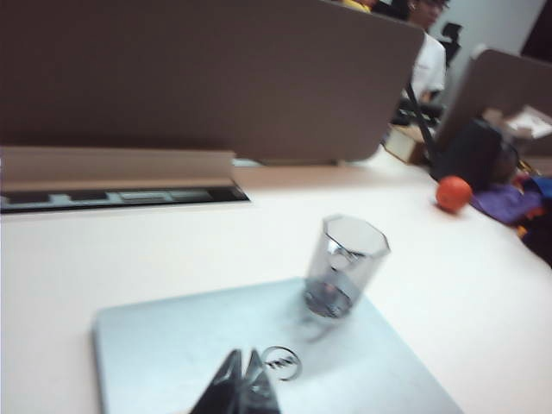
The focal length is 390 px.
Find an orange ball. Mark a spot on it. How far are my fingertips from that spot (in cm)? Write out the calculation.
Where the fingertips would meet: at (245, 364), depth ≈ 9.5 cm
Orange ball: at (453, 196), depth ≈ 86.6 cm
Forward = object depth - fingertip depth = 86.6 - 9.5 = 77.1 cm
Right of the fingertips ≈ 38.3 cm
Down from the fingertips ≈ -6.4 cm
Distance = √(forward² + right² + down²) = √(77.1² + 38.3² + (-6.4)²) = 86.3 cm
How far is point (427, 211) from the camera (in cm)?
87.1
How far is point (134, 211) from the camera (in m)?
0.600
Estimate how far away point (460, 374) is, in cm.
47.5
